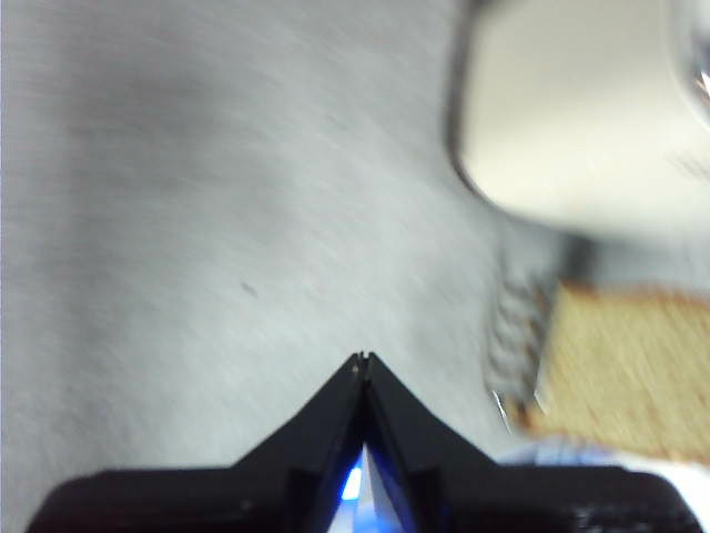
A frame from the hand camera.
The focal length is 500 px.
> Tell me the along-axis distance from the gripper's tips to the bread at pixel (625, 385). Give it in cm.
15.5 centimeters
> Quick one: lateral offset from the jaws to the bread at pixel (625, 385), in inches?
right 6.4 inches
